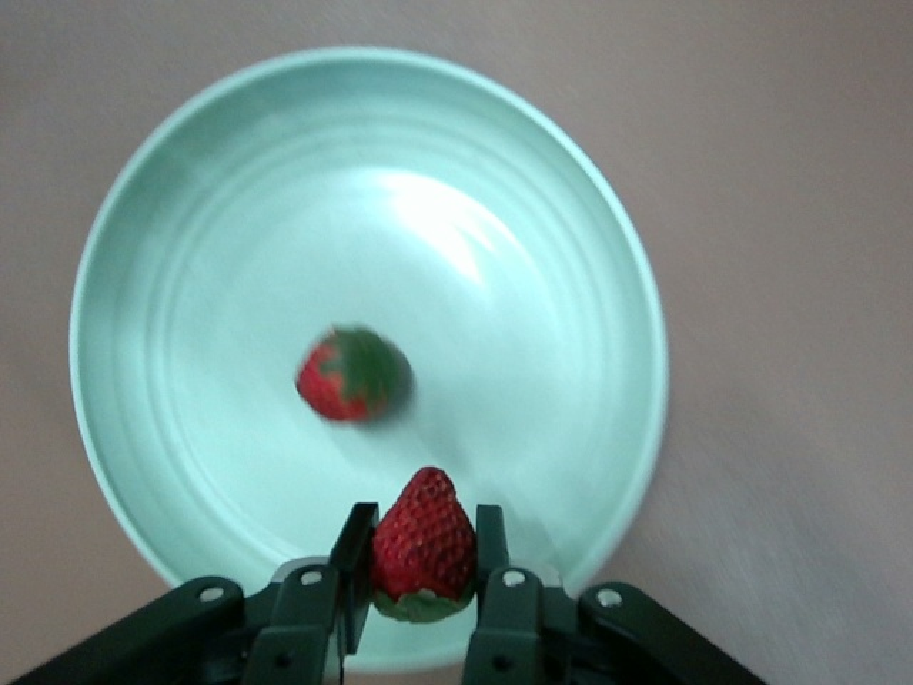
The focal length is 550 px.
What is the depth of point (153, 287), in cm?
19.9
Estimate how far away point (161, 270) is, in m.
0.199
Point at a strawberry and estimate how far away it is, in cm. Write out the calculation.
Pixel: (422, 541)
Opposite edges: (424, 467), (424, 622)
Apparent span = 622 − 467 = 155 px
Actual span ≈ 4.0 cm
Distance from the camera = focal length × actual span / apparent span = 550 × 4.0 / 155 = 14.2 cm
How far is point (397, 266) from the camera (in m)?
0.195
